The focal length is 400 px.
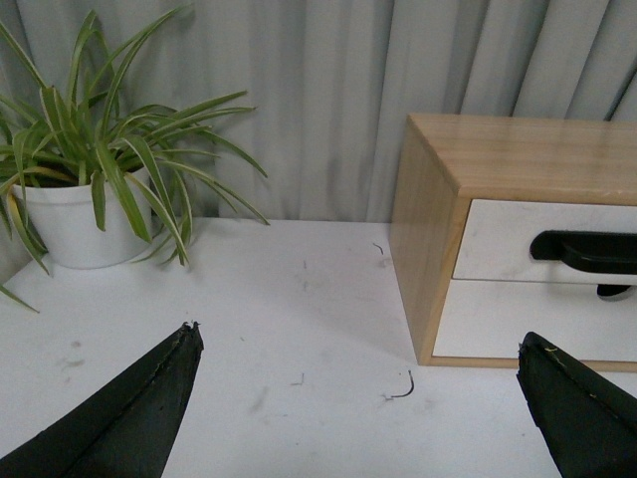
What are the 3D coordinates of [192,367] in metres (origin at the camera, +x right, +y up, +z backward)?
(-0.031, -0.030, -0.096)

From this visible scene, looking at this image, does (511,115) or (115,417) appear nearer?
(115,417)

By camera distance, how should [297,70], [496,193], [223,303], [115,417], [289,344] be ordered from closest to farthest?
[115,417] → [496,193] → [289,344] → [223,303] → [297,70]

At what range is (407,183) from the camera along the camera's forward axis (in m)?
0.520

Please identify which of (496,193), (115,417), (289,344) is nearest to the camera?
(115,417)

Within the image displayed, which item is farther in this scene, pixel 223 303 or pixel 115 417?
pixel 223 303

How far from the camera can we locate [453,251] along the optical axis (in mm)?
349

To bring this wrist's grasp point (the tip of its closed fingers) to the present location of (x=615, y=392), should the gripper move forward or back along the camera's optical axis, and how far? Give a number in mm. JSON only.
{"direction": "back", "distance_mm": 25}

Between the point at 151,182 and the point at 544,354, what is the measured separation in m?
0.527

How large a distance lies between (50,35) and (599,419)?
2.297 ft

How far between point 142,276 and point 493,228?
1.485 ft

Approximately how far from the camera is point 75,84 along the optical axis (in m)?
0.531

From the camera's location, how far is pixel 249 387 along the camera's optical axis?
1.308ft

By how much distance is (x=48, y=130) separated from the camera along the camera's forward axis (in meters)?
0.495

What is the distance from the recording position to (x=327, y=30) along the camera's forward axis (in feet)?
1.775

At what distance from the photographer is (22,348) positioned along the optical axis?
43.2 cm

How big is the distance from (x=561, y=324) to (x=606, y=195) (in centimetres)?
13.8

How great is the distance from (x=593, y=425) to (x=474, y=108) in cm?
59.0

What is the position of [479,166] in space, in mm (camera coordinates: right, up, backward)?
(146, 71, -360)

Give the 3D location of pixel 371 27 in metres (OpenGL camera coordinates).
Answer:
(0.073, 0.298, -0.541)

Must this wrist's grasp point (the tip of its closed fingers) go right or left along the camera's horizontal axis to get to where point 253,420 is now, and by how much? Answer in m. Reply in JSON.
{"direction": "left", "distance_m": 0.069}

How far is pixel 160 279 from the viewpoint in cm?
54.7

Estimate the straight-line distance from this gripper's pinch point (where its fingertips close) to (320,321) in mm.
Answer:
394

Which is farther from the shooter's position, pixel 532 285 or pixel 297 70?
pixel 297 70

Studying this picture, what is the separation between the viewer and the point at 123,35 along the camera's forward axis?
0.548 m

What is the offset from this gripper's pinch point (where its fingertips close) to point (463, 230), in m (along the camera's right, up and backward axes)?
(0.114, 0.034, -0.236)

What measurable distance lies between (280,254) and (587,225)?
0.402 meters
